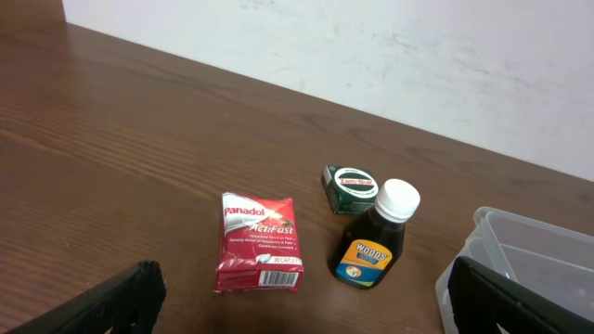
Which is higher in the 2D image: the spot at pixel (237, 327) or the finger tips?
The finger tips.
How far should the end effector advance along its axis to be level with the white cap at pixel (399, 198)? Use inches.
About 5 in.
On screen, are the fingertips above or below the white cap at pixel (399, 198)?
Below.
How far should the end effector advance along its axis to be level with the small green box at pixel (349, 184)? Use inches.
About 10 in.
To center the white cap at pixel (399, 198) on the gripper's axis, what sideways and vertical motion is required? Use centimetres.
Right: 7 cm, down: 5 cm.
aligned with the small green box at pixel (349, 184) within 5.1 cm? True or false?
False.
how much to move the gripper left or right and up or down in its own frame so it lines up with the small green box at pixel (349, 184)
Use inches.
Right: 2 in, down: 4 in.
